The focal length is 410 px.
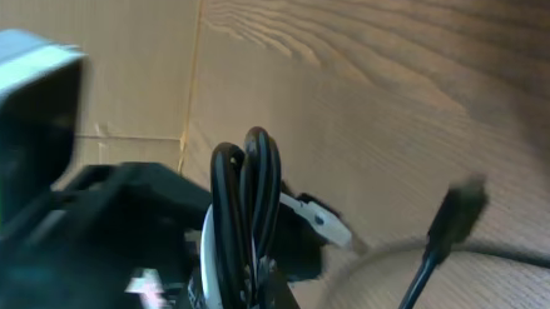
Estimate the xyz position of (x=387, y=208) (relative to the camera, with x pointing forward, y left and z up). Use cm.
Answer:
(28.1, -7.4, -3.6)

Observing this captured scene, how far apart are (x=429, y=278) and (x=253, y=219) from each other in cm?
18.2

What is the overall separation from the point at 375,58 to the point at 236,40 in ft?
1.083

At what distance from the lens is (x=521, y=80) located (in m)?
0.201

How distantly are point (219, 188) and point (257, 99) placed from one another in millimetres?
417

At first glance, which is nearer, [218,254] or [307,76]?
[218,254]

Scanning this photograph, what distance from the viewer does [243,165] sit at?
10.9 centimetres

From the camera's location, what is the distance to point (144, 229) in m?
0.150

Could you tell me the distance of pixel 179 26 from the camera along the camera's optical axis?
80.1 cm

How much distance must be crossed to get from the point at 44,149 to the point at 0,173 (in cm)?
1.9

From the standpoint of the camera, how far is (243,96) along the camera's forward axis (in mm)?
548

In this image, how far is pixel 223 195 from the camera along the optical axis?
3.65 inches

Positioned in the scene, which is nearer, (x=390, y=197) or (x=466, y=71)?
(x=466, y=71)

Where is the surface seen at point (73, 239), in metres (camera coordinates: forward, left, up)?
(0.125, 0.065, -0.028)

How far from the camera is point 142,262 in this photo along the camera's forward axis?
153 mm

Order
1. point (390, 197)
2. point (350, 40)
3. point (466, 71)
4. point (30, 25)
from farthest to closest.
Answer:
point (30, 25) > point (350, 40) > point (390, 197) > point (466, 71)

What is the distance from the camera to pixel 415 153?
26.0 cm

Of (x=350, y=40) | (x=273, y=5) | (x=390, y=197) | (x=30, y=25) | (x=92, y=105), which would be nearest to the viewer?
(x=390, y=197)

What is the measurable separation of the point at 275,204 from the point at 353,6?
26.1 cm

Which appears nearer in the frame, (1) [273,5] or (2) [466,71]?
(2) [466,71]

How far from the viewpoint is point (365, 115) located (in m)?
0.305

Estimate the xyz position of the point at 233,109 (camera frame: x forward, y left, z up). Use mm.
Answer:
(587, 61, 65)

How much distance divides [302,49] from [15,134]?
1.099ft
